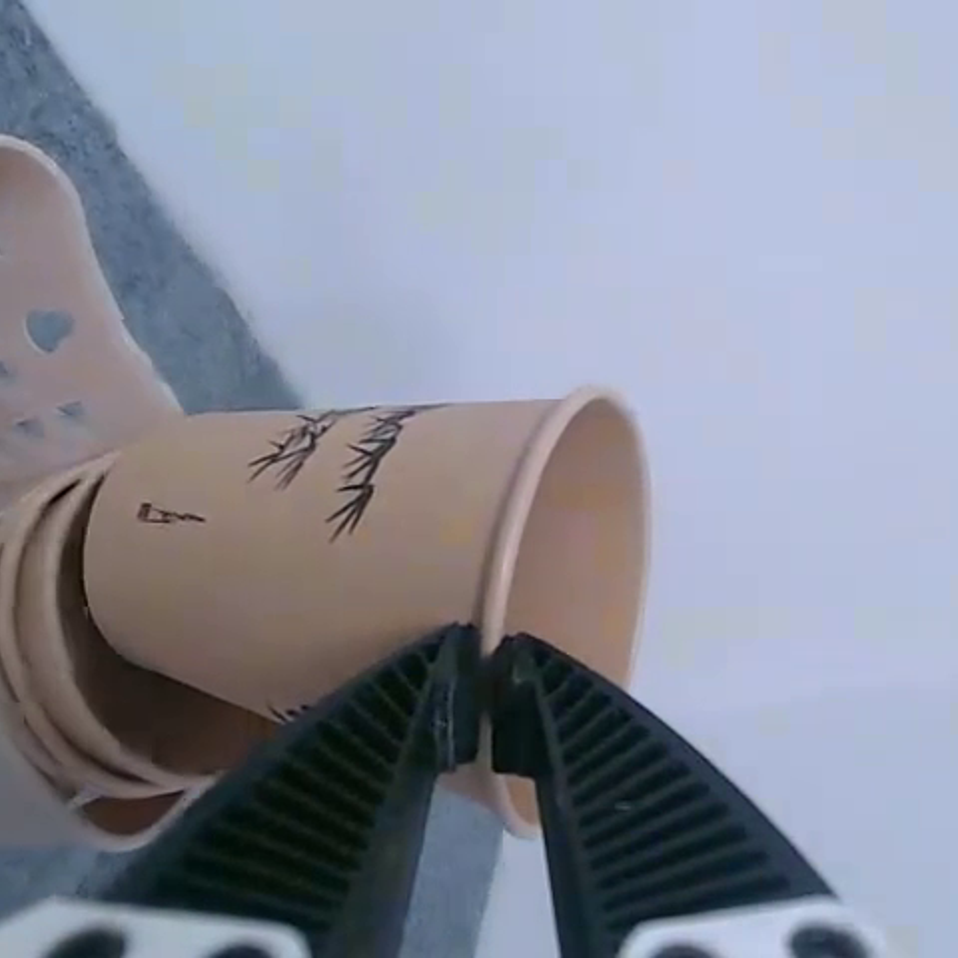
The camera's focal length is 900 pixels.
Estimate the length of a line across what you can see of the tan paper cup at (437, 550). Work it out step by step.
Real size ≈ 11.3 cm
Edges: (84, 574), (646, 537)
Size in pixels = √((646 − 84)² + (574 − 537)²) = 563 px
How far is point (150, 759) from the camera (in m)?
0.192
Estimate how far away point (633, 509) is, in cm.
19.6
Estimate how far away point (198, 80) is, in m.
0.418
